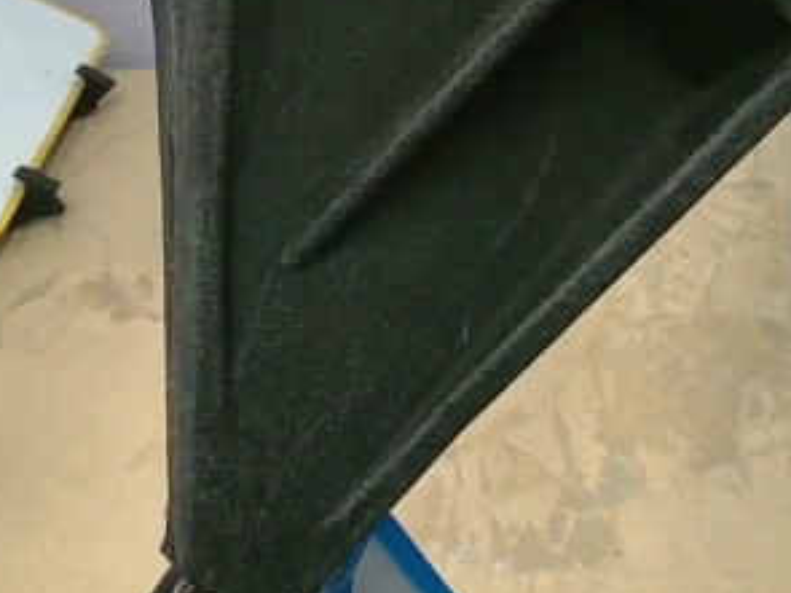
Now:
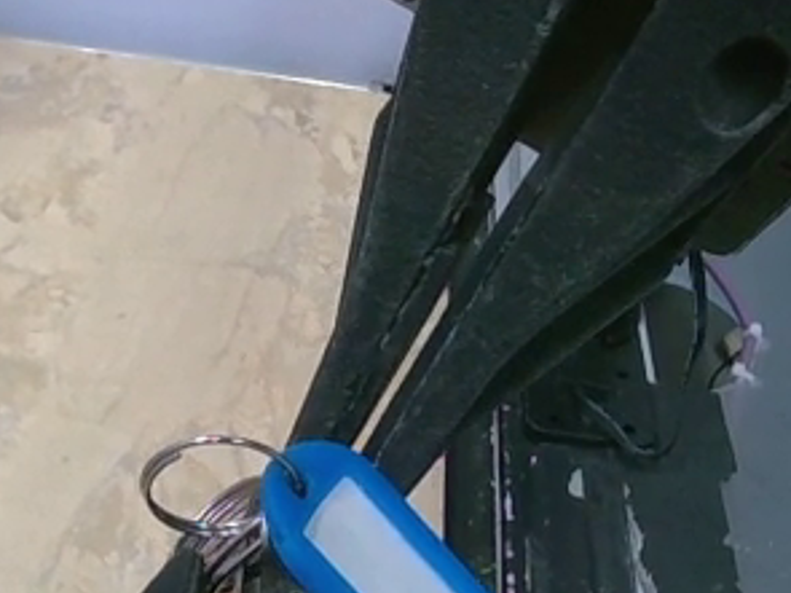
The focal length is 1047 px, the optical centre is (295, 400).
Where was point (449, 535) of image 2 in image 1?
out of view
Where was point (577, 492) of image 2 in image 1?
out of view
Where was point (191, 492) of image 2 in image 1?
[513, 480]
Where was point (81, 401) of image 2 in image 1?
hidden
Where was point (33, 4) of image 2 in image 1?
hidden
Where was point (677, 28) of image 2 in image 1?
moved
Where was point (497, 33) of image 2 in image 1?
moved
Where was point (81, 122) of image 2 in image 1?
hidden
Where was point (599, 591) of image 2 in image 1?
out of view
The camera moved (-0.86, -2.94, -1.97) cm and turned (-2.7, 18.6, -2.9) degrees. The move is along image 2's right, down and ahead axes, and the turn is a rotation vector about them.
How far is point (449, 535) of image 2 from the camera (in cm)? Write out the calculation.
Same point in image 1: out of view, so can't triangulate
Estimated depth ≈ 51.9 cm
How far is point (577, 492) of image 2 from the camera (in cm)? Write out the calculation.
Same point in image 1: out of view, so can't triangulate
Estimated depth ≈ 53.4 cm
